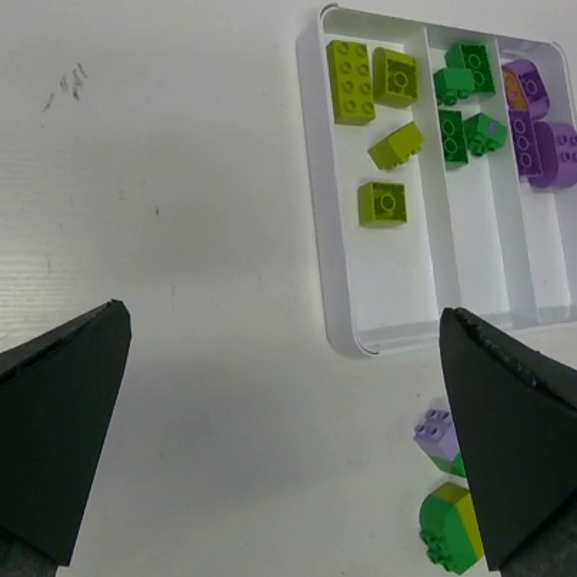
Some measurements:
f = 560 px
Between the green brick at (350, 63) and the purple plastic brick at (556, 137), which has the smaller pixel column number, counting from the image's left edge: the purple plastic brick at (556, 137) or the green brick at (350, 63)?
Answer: the green brick
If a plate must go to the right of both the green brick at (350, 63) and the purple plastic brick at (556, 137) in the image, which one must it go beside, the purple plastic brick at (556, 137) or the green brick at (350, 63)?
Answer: the purple plastic brick
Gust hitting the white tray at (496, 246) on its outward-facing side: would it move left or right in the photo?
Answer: left
